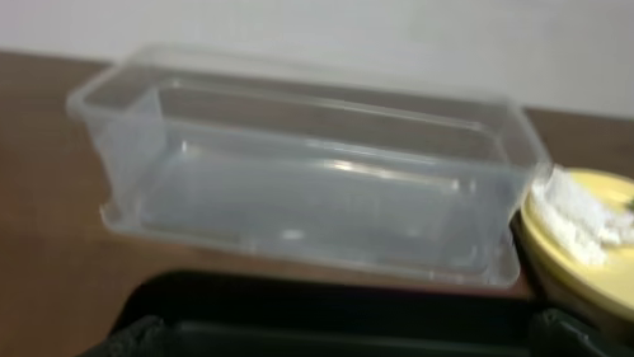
Input: Quick one: depth of pixel <205, 226>? Reply in plain English.
Output: Its depth is about 33 cm.
Input: depth from camera for pixel <169, 231>
Reply in plain English.
Output: Maybe 33 cm.
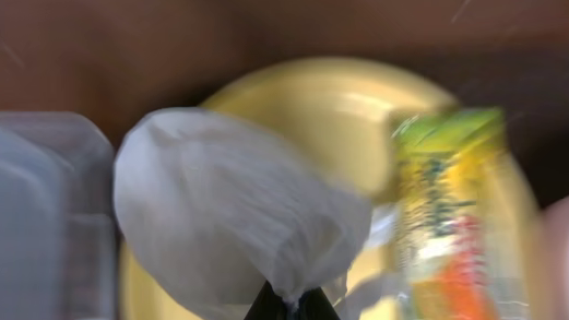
Input: Quick one: depth of pixel <144, 81>? Reply in plain English.
Output: Its depth is about 18 cm.
Input: depth from camera for pixel <19, 120>
Reply in plain English.
Output: Maybe 17 cm.
